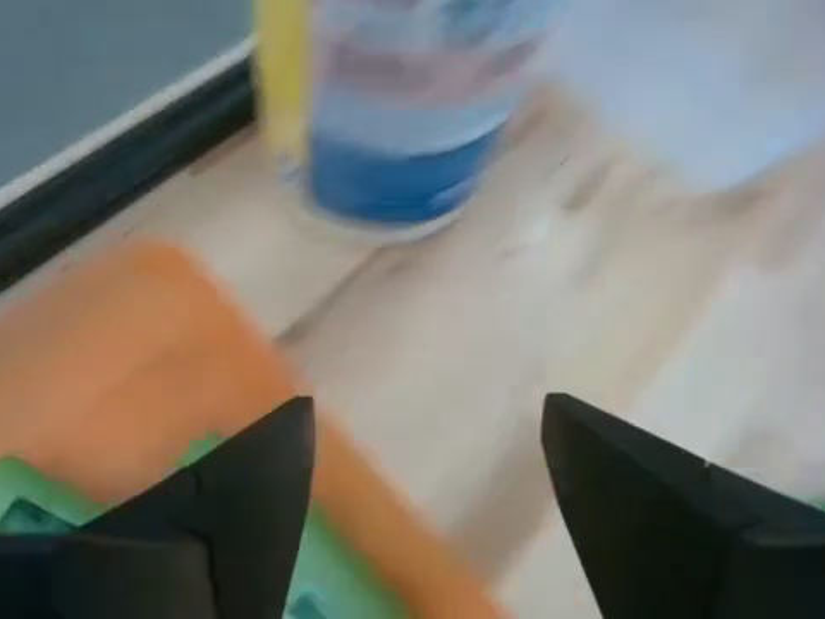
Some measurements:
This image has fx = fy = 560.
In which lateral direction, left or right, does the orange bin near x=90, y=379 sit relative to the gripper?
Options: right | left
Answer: left
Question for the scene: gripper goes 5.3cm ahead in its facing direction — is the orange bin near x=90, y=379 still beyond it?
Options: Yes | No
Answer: Yes
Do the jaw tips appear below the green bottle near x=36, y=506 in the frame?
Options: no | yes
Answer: no
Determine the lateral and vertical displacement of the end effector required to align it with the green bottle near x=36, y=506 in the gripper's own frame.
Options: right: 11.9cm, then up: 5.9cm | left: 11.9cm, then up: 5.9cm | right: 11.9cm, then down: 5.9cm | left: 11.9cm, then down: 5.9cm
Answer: left: 11.9cm, then down: 5.9cm
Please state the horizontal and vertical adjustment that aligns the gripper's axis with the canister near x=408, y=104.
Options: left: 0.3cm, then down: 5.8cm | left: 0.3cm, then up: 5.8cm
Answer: left: 0.3cm, then up: 5.8cm
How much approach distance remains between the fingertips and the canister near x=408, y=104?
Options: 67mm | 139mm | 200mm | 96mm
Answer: 96mm
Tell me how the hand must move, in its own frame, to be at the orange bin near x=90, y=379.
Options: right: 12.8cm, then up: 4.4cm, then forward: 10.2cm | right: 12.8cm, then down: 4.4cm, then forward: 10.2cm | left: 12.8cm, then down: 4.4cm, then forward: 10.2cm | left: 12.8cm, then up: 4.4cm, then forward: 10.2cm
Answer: left: 12.8cm, then down: 4.4cm, then forward: 10.2cm
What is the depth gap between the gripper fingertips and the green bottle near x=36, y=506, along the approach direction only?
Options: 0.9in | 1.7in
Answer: 1.7in
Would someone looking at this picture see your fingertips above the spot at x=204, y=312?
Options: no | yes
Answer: no
